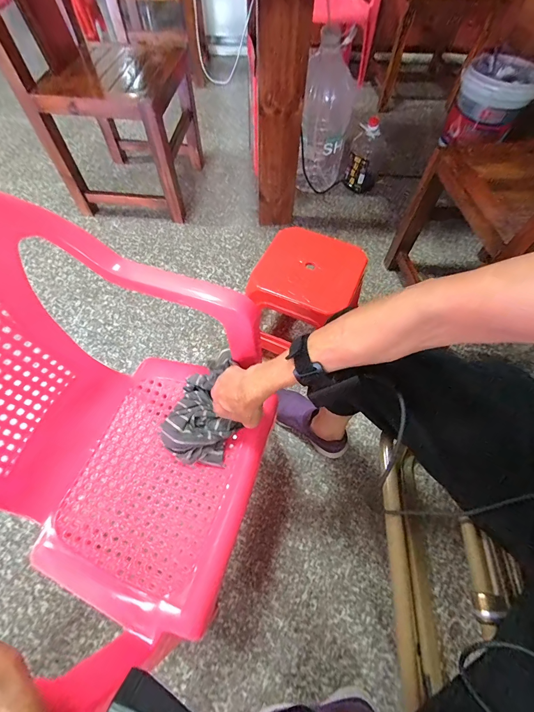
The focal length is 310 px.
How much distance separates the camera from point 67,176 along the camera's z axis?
3.732ft

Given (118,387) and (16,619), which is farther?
(16,619)

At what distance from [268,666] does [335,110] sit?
1.630m

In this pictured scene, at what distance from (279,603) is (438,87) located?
2934 millimetres

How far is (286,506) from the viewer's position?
75.8cm

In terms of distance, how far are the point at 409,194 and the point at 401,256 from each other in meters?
0.637

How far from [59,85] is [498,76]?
1.788 m

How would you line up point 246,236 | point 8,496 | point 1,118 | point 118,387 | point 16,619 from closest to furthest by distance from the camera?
point 8,496 < point 118,387 < point 16,619 < point 246,236 < point 1,118

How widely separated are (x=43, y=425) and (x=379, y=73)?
2.734 metres

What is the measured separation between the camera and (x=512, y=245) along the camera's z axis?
64.5cm

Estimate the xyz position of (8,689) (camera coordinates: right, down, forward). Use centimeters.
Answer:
(-17.5, 22.6, 21.2)

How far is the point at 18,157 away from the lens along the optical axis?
1436 millimetres

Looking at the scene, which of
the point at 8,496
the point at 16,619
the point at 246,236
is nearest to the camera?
the point at 8,496

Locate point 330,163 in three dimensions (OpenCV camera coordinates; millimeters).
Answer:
(267, -818, 1329)

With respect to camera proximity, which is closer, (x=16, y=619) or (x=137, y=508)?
(x=137, y=508)

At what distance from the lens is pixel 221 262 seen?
3.724ft

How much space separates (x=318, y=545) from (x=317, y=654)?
0.188 metres

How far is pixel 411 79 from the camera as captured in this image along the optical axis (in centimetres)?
208.5

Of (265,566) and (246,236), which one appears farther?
(246,236)

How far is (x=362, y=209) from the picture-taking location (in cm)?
132.4

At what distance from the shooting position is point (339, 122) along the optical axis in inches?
47.80

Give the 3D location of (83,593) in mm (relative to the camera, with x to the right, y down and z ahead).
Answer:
(-240, 311, 410)

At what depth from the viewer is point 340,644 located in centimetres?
63.4
